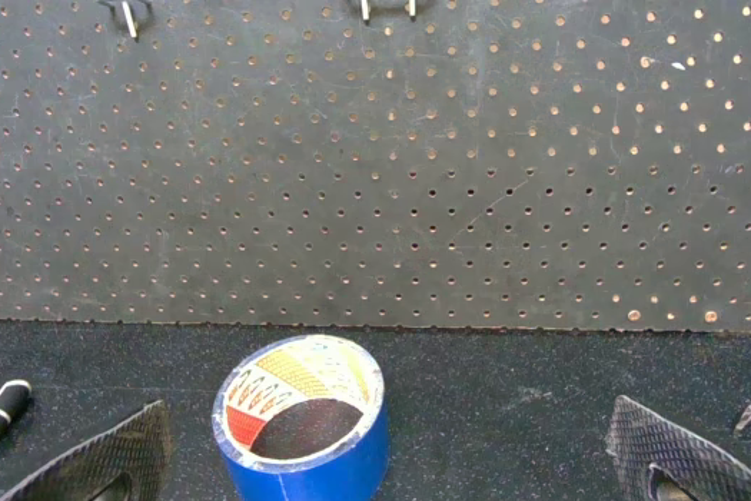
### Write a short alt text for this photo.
A roll of blue tape stands on a dark speckled surface in front of a pegboard, between two gripper fingers.

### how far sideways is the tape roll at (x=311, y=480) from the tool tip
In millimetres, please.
The off-center distance of the tape roll at (x=311, y=480) from the gripper centerline is 37mm to the left.

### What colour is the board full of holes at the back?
The board is dark grey.

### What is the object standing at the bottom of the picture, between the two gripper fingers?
A roll of tape

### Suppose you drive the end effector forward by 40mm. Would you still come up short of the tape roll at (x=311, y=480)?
Yes

